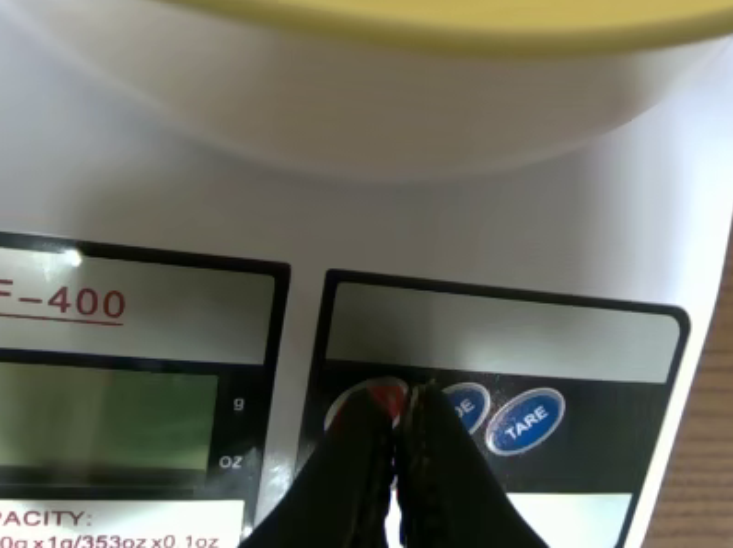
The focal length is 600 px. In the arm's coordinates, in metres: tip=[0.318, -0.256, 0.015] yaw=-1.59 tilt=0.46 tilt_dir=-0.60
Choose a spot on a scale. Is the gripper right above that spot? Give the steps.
Scale: at (111, 300)
Spot straight below the gripper: (391, 423)
Error right in the picture ≈ -0.041 m
Error up in the picture ≈ 0.022 m
Picture right, in the arm's axes = (cos(yaw), sin(yaw)) = (cos(-1.59), sin(-1.59)) = (-0.019, -1.000)
Picture up, in the arm's axes = (-sin(yaw), cos(yaw)) = (1.000, -0.019)
Move = error right * picture right + error up * picture up = -0.041 * (-0.019, -1.000) + 0.022 * (1.000, -0.019) = (0.023, 0.041) m
Target = tip + move = (0.318, -0.256) + (0.023, 0.041) = (0.341, -0.215) m
Length of the move = sqrt(0.023^2 + 0.041^2) = 0.047 m
Lined up (within 0.02 m)? 0.047 >= 0.02, so no
